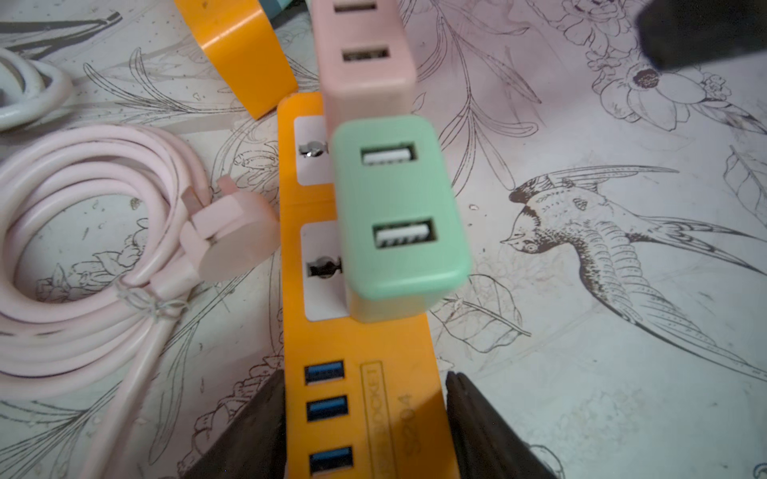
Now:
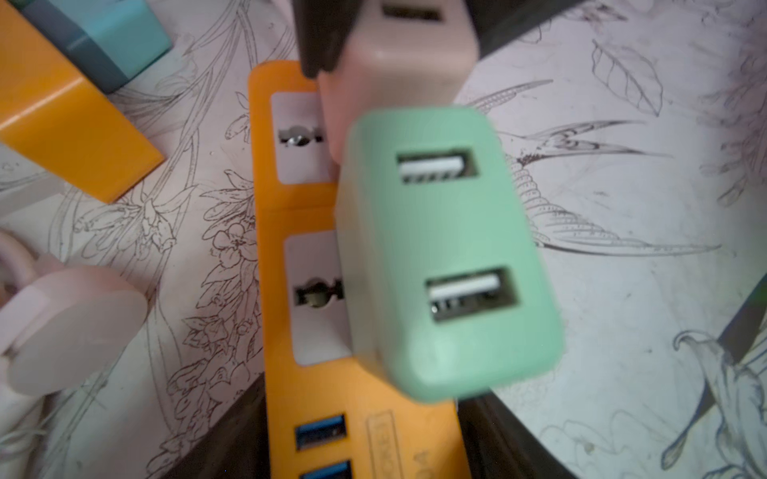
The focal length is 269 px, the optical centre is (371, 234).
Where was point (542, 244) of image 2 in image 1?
[633, 320]
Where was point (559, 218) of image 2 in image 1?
[657, 303]
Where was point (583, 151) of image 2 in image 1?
[696, 248]
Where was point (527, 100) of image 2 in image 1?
[647, 181]
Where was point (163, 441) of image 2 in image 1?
[266, 355]
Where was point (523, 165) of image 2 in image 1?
[630, 241]
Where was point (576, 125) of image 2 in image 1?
[694, 223]
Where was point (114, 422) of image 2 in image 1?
[232, 325]
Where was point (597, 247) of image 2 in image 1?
[689, 345]
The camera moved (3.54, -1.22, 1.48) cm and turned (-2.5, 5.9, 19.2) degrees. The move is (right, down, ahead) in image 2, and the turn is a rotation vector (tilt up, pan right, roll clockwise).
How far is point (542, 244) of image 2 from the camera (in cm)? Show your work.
Match in image 1: (633, 320)
Lens distortion: small
Corrected for the turn = (633, 320) rotated by (2.5, -5.9, -19.2) degrees = (593, 223)
Disparity in x = 593 − 542 = 51 px
Pixels from centre = 593 − 371 = 222 px
Depth = (focal length × move right − pixels from centre × move ahead) / disparity = (269 × 3.54 − 222 × 1.48) / 51 = (952.26 − 328.56) / 51 = 623.7 / 51 = 12.2 cm
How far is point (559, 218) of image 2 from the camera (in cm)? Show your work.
Match in image 1: (657, 303)
Lens distortion: small
Corrected for the turn = (657, 303) rotated by (2.5, -5.9, -19.2) degrees = (607, 201)
Disparity in x = 607 − 559 = 48 px
Pixels from centre = 607 − 371 = 236 px
Depth = (focal length × move right − pixels from centre × move ahead) / disparity = (269 × 3.54 − 236 × 1.48) / 48 = (952.26 − 349.28) / 48 = 602.98 / 48 = 12.6 cm
